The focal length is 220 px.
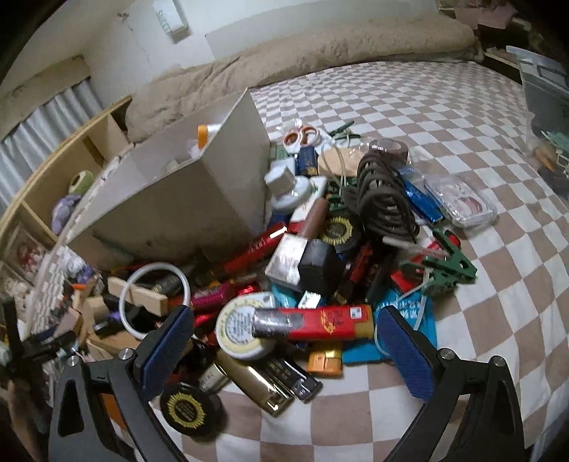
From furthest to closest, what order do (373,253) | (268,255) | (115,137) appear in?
1. (115,137)
2. (268,255)
3. (373,253)

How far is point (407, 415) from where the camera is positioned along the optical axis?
91 mm

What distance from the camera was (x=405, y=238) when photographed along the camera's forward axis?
0.149m

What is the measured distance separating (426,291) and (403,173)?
0.467ft

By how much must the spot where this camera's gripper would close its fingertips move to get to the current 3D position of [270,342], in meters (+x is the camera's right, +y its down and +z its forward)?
(-0.012, 0.033, 0.015)

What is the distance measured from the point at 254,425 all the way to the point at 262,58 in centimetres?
113.8

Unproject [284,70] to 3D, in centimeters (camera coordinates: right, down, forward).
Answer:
(-1.0, -72.7, 70.8)

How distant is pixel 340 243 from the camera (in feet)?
0.603

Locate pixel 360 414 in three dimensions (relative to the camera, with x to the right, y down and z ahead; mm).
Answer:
(47, 109, 103)

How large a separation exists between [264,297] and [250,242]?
0.192 feet

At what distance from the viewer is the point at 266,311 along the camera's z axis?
143 mm

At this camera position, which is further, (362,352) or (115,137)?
(115,137)

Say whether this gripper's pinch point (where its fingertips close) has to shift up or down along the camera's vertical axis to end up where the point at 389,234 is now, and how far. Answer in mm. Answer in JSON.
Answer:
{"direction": "up", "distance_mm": 45}

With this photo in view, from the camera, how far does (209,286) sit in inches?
7.91

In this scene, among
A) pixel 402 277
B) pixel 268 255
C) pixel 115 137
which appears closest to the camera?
pixel 402 277

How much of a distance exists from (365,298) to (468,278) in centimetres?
9.1

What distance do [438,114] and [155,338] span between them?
1.643ft

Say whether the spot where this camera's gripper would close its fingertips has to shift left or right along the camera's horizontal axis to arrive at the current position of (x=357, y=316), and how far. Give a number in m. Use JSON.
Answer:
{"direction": "right", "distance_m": 0.043}

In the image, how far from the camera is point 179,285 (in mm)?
202

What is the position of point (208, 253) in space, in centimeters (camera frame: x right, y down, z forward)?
(-8.1, 1.0, 22.0)

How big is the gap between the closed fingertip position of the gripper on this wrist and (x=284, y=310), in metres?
0.015

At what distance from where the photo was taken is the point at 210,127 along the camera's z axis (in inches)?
12.56

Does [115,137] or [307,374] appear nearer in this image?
[307,374]

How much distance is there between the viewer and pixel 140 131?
2.768 ft

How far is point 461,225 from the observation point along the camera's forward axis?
5.85 inches

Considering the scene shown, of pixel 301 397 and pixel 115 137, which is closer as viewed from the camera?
pixel 301 397

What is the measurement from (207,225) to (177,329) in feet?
0.412
